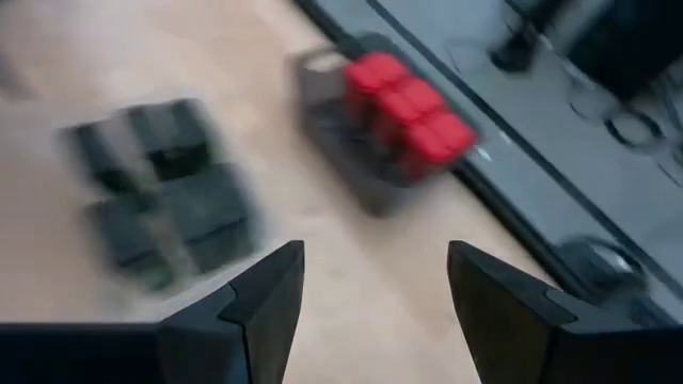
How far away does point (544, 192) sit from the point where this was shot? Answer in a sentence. Measured from the camera, point (544, 192) is 1.614 m away.
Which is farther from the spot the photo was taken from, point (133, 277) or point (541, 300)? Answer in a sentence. For point (133, 277) versus point (541, 300), the deeper object is point (133, 277).
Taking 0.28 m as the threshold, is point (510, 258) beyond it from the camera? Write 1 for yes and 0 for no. 1
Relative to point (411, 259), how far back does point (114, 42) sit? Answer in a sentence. Point (114, 42) is farther from the camera than point (411, 259) by 0.082 m.
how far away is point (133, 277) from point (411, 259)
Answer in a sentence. The Euclidean distance from point (411, 259) to point (133, 277) measures 0.260 m.
